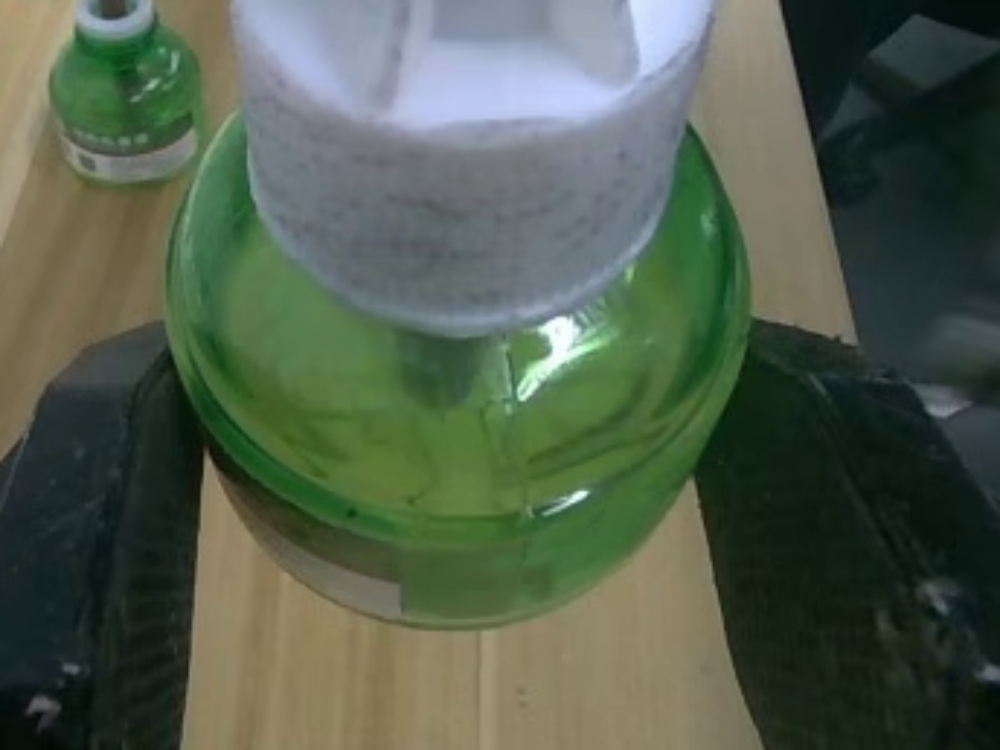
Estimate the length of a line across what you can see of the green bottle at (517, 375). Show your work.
Real span ≈ 3.7 cm
Endpoints: (175, 364), (732, 382)
Span in pixels = √((732 - 175)² + (382 - 364)²) = 557 px
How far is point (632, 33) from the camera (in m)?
0.055
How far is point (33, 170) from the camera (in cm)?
34.0
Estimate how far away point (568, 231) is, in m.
0.059
